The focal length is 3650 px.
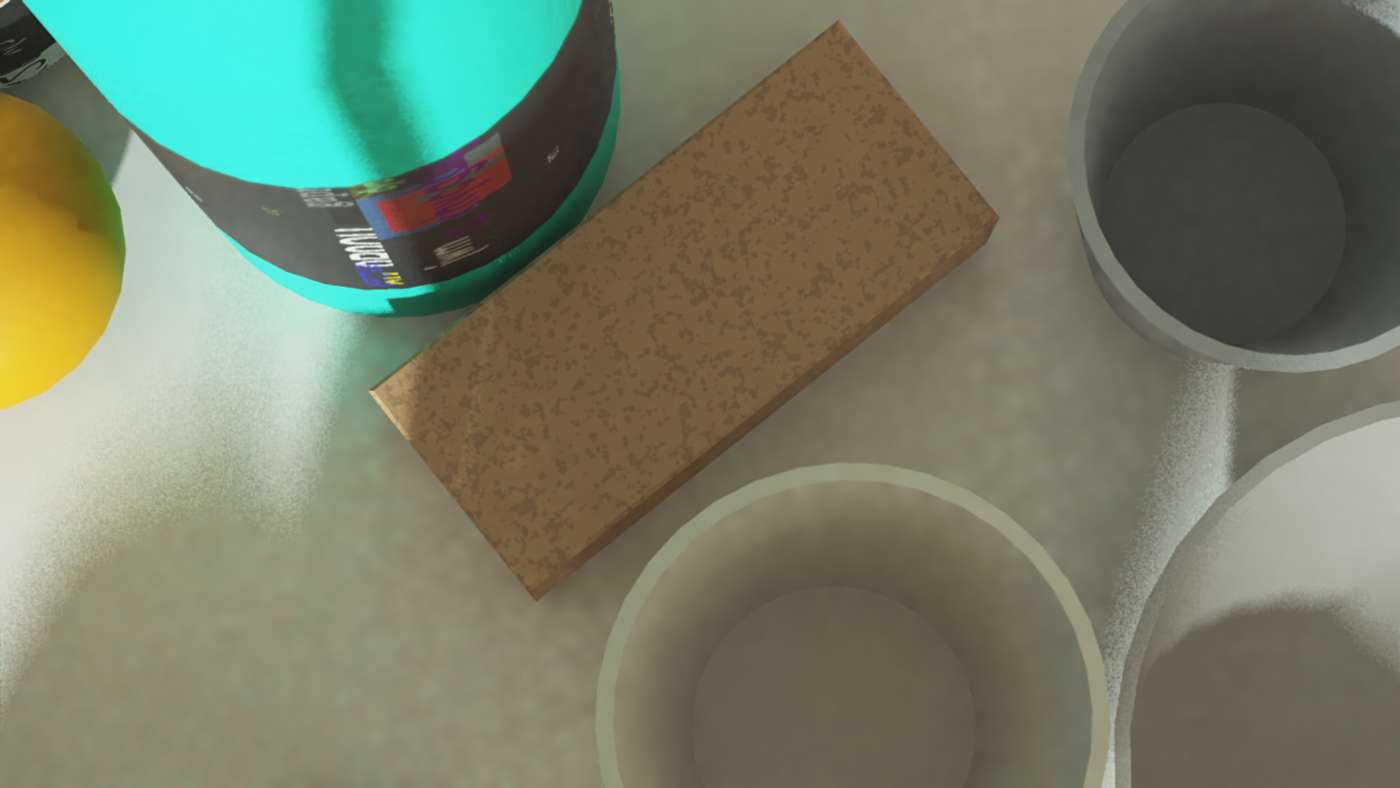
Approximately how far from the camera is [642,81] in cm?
72.2

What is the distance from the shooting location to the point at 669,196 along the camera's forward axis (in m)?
0.69

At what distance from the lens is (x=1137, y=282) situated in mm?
714

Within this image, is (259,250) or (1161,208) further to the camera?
(1161,208)

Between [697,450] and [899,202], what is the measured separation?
6.0 centimetres

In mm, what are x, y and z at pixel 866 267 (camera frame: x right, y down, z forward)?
(31, -24, 683)

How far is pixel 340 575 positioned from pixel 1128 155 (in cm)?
17.5

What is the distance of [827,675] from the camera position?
2.315ft

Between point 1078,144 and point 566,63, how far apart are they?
103mm

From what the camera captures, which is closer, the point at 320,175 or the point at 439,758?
the point at 320,175

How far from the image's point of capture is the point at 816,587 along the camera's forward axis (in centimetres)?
70.7

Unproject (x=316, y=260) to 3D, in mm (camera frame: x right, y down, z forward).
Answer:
(-68, -24, 645)

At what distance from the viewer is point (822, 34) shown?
2.259 feet

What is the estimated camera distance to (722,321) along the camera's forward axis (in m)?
0.68

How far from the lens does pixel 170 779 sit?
707 millimetres

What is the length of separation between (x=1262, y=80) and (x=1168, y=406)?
66mm

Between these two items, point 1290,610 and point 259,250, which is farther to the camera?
point 1290,610
